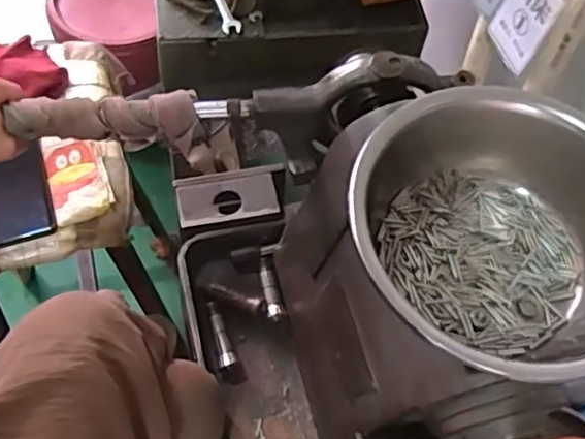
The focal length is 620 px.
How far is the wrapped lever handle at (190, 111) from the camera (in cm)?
50.8
